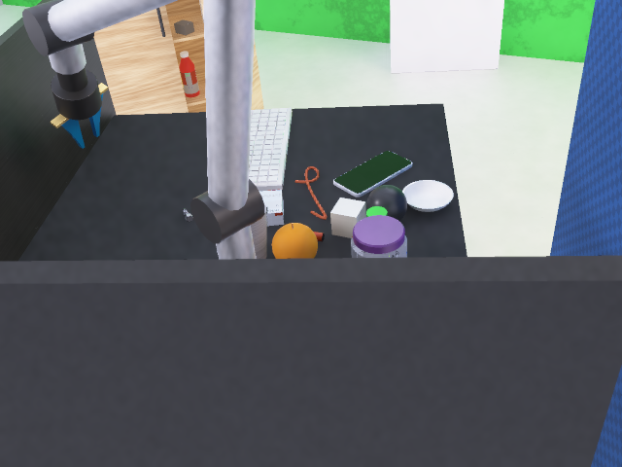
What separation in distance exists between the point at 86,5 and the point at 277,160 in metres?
0.534

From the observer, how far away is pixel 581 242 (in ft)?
4.591

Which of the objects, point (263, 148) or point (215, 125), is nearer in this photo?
point (215, 125)

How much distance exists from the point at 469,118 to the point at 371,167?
163.0cm

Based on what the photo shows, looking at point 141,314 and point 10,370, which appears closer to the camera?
point 141,314

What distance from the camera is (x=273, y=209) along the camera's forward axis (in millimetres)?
1126

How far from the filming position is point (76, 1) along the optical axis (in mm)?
820

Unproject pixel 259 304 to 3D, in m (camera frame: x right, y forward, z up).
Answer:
(-0.029, 0.374, -0.040)

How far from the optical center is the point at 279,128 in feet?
4.489

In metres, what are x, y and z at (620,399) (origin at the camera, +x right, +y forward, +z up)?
(0.546, 1.175, -0.292)

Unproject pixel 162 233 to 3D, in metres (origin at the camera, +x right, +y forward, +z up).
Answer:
(-0.254, 1.144, -0.001)

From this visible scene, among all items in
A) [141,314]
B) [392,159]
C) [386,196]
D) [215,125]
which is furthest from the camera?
[392,159]

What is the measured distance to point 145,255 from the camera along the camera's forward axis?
43.34 inches

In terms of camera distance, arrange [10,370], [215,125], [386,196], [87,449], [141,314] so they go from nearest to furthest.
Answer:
[141,314] < [10,370] < [87,449] < [215,125] < [386,196]

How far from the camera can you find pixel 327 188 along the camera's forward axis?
1213 mm

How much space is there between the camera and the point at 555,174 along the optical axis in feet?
7.767

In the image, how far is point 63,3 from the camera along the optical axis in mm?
857

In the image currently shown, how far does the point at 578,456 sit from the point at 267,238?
2.394 feet

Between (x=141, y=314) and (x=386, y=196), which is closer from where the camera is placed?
(x=141, y=314)

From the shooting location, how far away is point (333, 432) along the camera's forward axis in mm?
442

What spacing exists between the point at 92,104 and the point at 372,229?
484mm

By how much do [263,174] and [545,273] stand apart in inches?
36.16

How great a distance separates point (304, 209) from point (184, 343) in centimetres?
77.6
